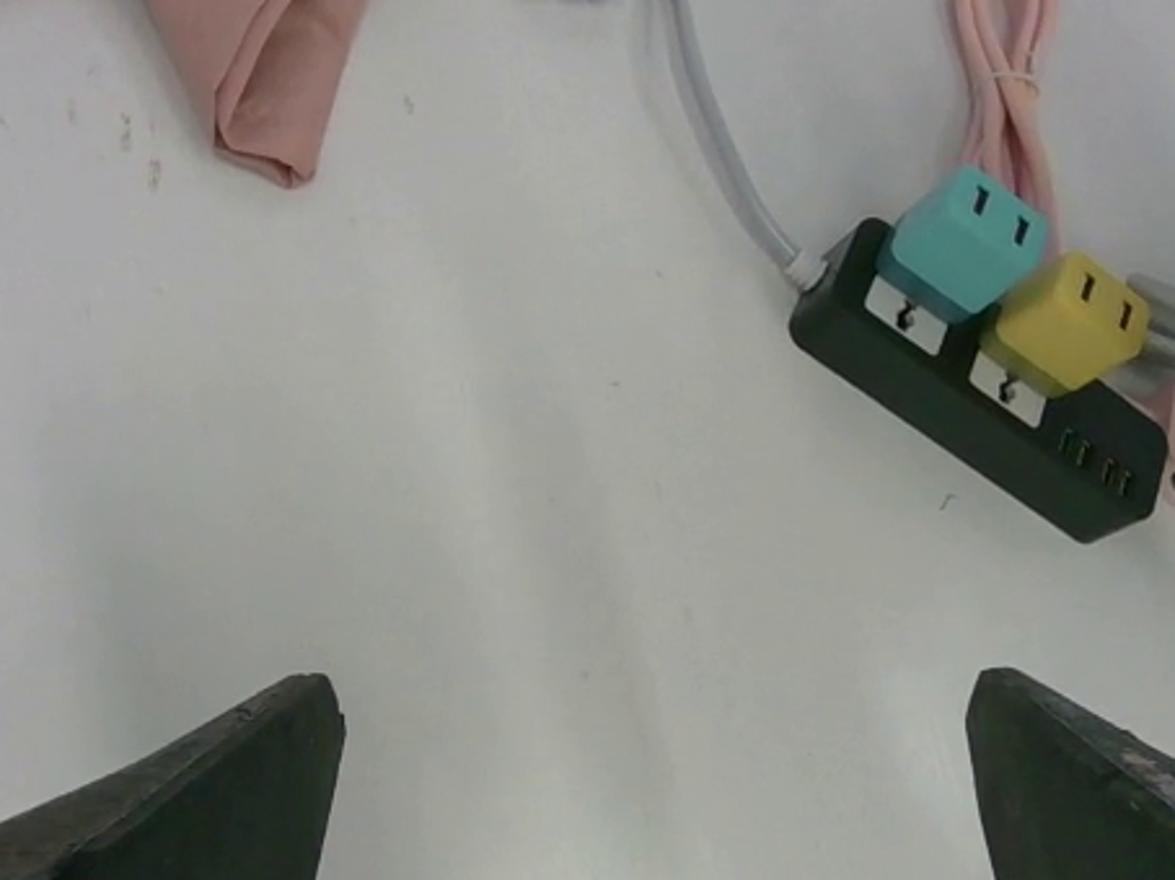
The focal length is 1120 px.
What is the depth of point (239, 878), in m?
0.113
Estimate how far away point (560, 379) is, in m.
0.379
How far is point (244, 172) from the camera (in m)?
0.352
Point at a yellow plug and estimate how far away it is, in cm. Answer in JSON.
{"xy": [1072, 322], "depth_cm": 39.2}
